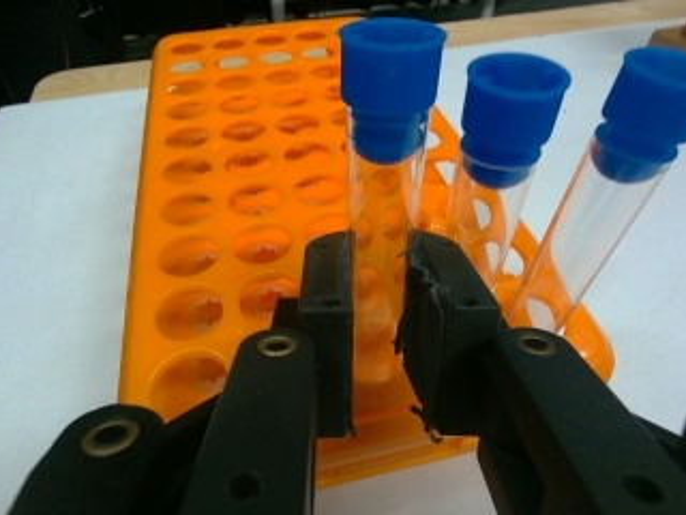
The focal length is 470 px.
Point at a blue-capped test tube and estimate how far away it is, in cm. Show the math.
Pixel: (519, 82)
Endpoints: (458, 240), (526, 55)
Span in the image = sqrt((526 - 458)**2 + (240 - 55)**2) = 197 px
Physical span ~ 3.3 cm
Depth = focal length * physical span / span in the image = 470 * 3.3 / 197 = 7.9 cm
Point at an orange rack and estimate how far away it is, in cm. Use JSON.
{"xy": [245, 159], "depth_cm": 18.1}
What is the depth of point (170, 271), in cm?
14.0
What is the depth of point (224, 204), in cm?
15.9
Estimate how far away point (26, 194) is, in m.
0.24
